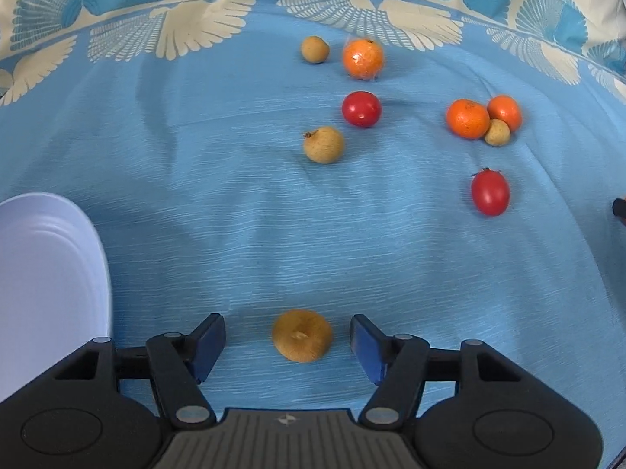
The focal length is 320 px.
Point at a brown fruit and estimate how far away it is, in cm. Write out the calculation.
Position in the image: (302, 335)
Endpoints: (273, 327), (330, 345)
Span in pixels = √((330 − 273)² + (345 − 327)²) = 60 px
Real span ≈ 2.8 cm
Distance from the camera = focal length × real span ÷ span in pixels = 320 × 2.8 ÷ 60 = 14.9 cm
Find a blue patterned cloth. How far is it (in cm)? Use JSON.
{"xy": [160, 99], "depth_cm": 24.8}
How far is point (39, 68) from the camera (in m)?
0.31
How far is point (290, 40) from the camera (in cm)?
29.1
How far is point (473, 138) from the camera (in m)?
0.23
